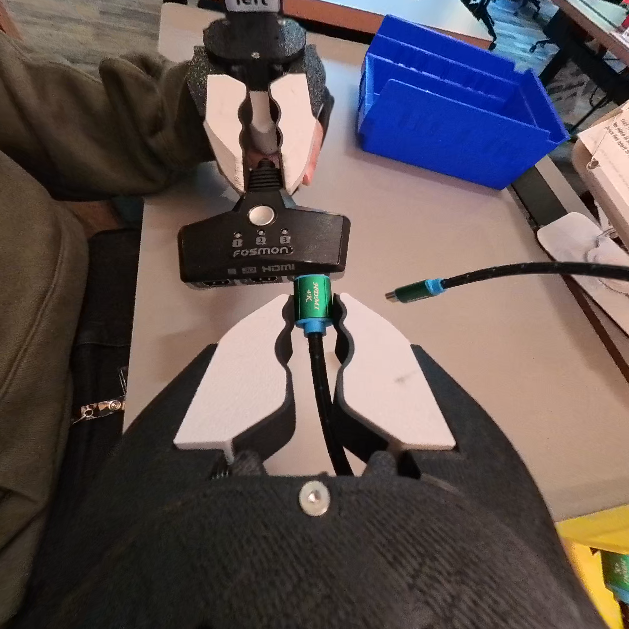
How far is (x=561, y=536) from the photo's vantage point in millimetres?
213

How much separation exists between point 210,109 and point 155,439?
0.653ft

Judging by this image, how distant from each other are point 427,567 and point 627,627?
1.107ft

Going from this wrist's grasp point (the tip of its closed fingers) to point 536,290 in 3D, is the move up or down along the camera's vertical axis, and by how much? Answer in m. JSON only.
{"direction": "up", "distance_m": 0.028}

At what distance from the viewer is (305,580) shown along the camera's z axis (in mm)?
41

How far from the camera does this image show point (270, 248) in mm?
141

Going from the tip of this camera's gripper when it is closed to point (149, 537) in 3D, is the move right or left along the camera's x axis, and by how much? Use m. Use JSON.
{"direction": "left", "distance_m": 0.028}

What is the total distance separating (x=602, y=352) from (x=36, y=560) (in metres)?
0.630

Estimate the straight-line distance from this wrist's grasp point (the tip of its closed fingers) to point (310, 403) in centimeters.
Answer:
14.2

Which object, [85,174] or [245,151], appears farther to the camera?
[85,174]

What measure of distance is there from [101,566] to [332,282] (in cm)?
28.7

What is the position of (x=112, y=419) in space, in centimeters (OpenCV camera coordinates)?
(-17.7, 9.2, 23.2)

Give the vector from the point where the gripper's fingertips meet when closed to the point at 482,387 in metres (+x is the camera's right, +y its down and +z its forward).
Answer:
(0.189, 0.090, 0.154)

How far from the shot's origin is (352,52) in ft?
1.866

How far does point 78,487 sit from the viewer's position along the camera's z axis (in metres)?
0.208

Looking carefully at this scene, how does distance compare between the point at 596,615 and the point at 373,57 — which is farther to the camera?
the point at 373,57

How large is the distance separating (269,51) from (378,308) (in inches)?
9.62

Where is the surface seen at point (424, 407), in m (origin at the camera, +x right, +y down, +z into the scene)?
(0.030, 0.025, 0.072)

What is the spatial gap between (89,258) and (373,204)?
14.26 inches

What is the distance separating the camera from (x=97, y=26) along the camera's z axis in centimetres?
160.9

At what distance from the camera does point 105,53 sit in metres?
1.520

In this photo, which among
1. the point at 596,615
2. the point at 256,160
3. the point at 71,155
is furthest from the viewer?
the point at 71,155

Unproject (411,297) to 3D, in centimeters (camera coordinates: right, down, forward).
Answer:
(5.6, -1.0, 15.1)

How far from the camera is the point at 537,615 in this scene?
3.8 centimetres

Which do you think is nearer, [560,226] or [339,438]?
[339,438]

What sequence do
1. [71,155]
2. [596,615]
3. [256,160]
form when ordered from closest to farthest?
[596,615], [256,160], [71,155]

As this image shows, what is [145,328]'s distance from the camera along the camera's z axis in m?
0.247
